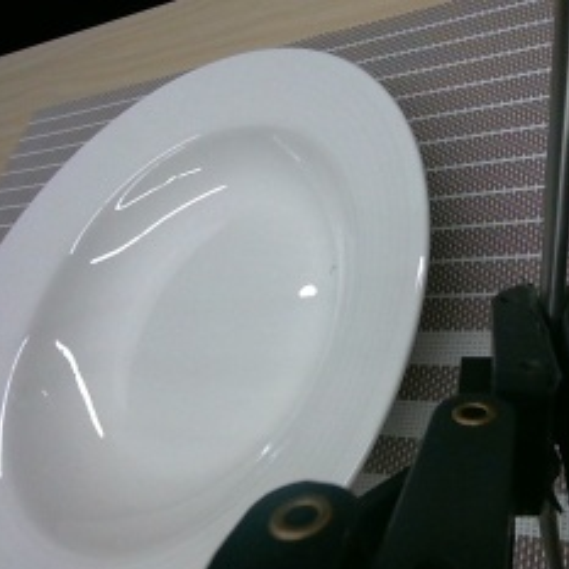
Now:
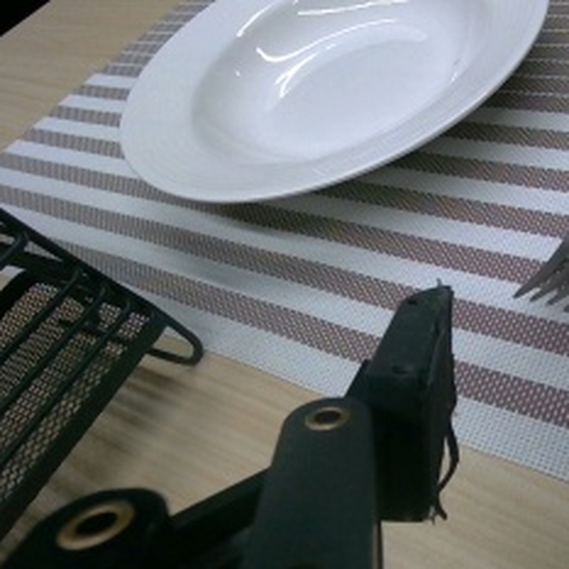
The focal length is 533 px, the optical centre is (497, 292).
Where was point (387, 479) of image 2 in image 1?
on the gripper
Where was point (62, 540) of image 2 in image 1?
on the gripper
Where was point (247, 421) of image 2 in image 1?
out of view
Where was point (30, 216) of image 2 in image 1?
out of view
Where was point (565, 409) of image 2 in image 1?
out of view
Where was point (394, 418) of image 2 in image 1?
on the gripper
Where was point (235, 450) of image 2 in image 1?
out of view
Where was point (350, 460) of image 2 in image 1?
on the gripper
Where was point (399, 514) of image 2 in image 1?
on the gripper
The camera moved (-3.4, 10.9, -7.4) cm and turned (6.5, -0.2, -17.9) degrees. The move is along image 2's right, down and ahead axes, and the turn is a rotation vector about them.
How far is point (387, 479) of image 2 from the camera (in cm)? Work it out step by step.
Same point in image 1: it moves with the camera, so can't triangulate
Estimated depth ~ 7.5 cm
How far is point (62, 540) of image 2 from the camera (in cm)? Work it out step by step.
Same point in image 1: it moves with the camera, so can't triangulate
Estimated depth ~ 5.1 cm
